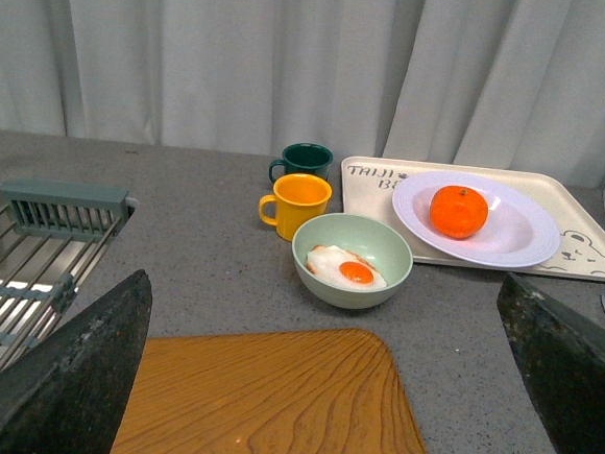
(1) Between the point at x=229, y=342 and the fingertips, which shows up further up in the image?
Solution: In the image, the fingertips appear further up.
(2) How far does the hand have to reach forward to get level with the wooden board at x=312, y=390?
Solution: Close to 16.0cm.
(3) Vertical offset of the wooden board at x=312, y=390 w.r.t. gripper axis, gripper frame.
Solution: Nudge it 25.6cm down.
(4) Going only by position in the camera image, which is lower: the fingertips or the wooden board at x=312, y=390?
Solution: In the camera image, the wooden board at x=312, y=390 appears lower than the fingertips.
